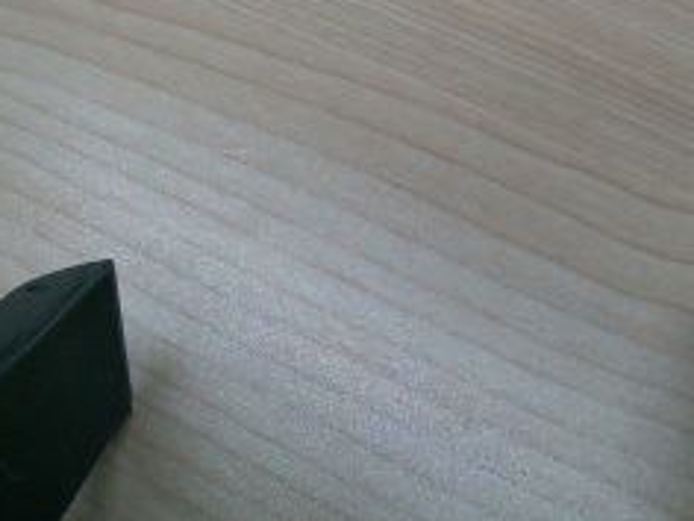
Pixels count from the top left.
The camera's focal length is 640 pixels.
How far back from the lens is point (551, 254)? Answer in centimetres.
10.7 centimetres
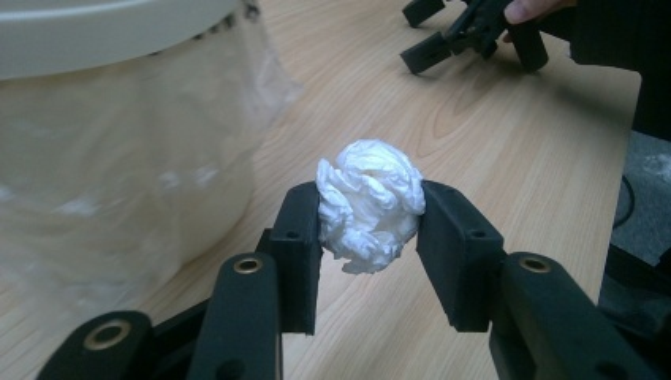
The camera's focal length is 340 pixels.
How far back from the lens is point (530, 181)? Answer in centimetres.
25.3 centimetres
